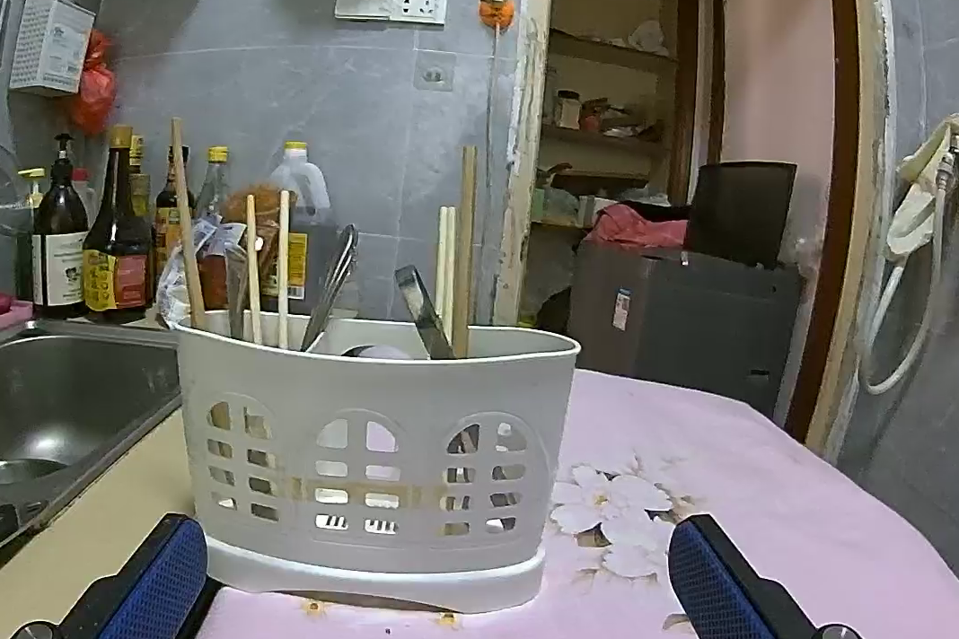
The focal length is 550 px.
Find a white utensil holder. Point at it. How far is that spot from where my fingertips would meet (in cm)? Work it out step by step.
Where the fingertips would meet: pixel (431, 506), depth ≈ 13.1 cm
White utensil holder: pixel (391, 479), depth ≈ 23.0 cm
Forward = object depth − fingertip depth = 23.0 − 13.1 = 9.9 cm
Right of the fingertips ≈ -1.7 cm
Down from the fingertips ≈ 1.5 cm
Distance = √(forward² + right² + down²) = √(9.9² + (-1.7)² + 1.5²) = 10.2 cm
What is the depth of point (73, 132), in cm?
71.6
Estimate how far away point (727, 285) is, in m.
1.212
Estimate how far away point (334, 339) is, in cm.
28.5
